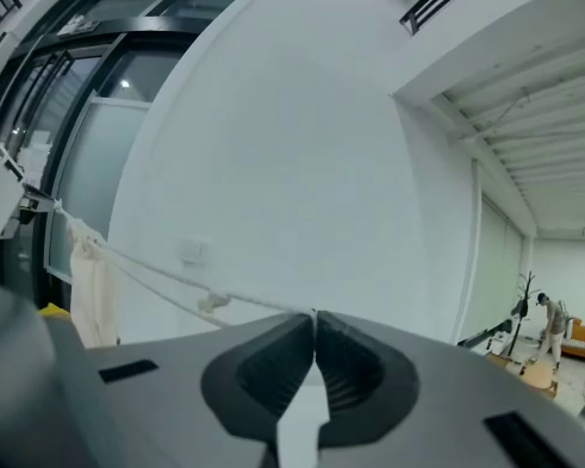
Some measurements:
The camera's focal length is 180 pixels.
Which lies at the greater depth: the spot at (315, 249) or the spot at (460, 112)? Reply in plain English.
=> Of the spot at (315, 249) and the spot at (460, 112), the camera is farther from the spot at (460, 112).
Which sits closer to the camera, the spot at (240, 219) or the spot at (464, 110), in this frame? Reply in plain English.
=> When the spot at (240, 219) and the spot at (464, 110) are compared by distance to the camera, the closer is the spot at (240, 219).
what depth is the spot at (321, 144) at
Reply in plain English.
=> From the lens, the spot at (321, 144) is about 29.2in away.
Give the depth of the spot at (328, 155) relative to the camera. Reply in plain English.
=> The camera is separated from the spot at (328, 155) by 29.6in.
